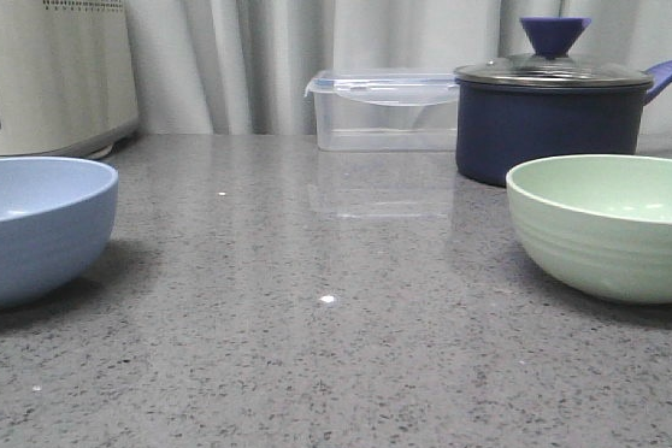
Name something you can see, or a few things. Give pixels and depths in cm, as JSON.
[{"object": "white curtain", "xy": [206, 66], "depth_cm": 78.9}, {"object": "glass lid with blue knob", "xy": [554, 37], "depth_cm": 50.3}, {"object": "blue saucepan with handle", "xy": [535, 104], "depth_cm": 47.3}, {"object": "cream white toaster", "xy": [63, 72], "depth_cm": 52.2}, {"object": "clear plastic food container", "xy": [395, 110], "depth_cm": 81.5}]
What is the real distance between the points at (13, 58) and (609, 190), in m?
0.47
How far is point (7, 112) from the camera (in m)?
0.49
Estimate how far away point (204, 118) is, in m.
0.75
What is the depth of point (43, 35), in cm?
49.7
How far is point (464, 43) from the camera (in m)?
0.72
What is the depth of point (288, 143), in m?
0.78
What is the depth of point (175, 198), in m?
0.77
